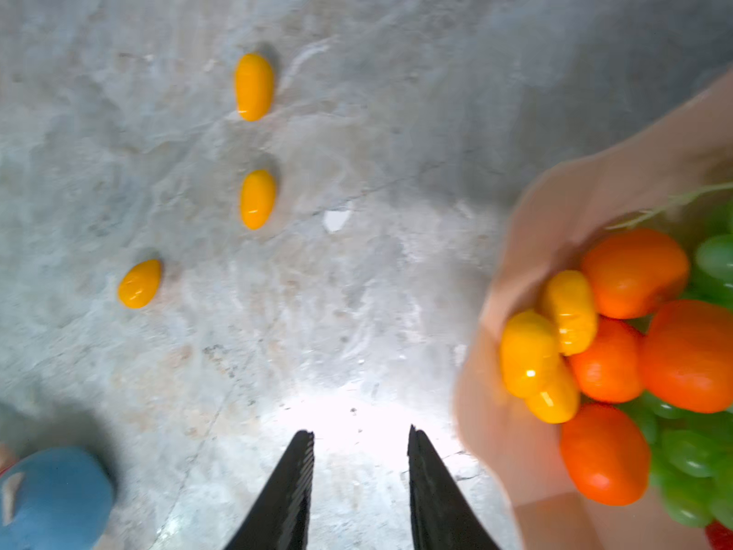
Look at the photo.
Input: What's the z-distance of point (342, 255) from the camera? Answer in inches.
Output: 8.5 in.
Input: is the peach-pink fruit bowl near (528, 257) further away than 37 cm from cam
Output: Nope
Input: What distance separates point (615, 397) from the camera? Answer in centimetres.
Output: The depth is 16.1 cm.
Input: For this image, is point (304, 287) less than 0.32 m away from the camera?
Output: Yep
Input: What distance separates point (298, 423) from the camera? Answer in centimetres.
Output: Maybe 23.3 cm.
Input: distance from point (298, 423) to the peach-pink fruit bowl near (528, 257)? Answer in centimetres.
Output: Somewhere around 19.0 cm.
